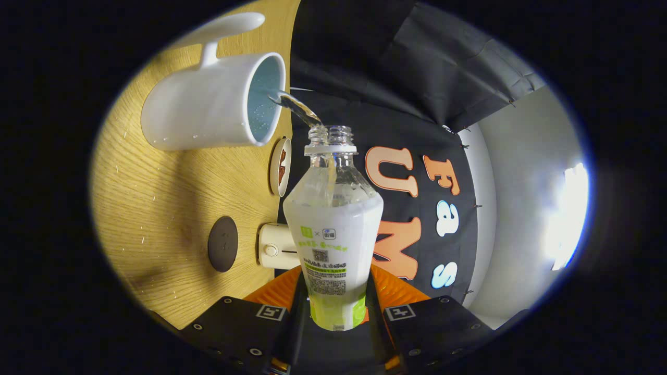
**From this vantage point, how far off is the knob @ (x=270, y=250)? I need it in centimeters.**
32.3 centimeters

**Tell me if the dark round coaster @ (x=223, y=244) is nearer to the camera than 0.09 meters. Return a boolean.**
false

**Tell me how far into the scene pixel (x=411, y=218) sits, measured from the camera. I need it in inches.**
29.7 inches

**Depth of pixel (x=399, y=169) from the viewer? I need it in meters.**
0.836 meters

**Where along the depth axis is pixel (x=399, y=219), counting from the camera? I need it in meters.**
0.733 meters

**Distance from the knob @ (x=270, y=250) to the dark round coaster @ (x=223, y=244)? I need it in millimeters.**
152 millimeters

